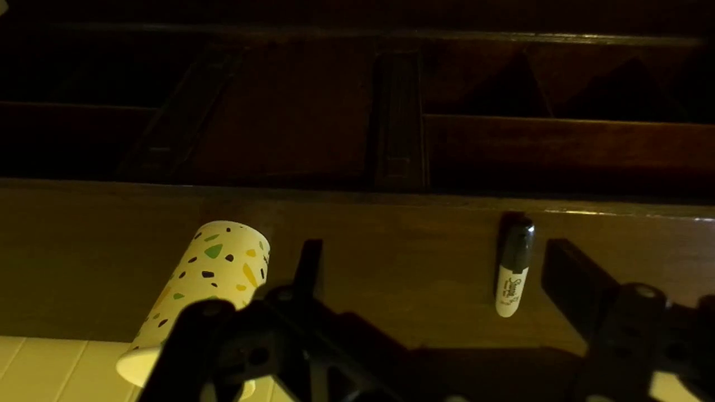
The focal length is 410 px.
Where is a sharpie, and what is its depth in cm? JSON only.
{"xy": [514, 268], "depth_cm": 31.0}
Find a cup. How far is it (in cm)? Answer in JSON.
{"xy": [196, 285], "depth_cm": 27.3}
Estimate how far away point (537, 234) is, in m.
0.304
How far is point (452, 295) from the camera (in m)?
0.374
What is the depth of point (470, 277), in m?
0.350
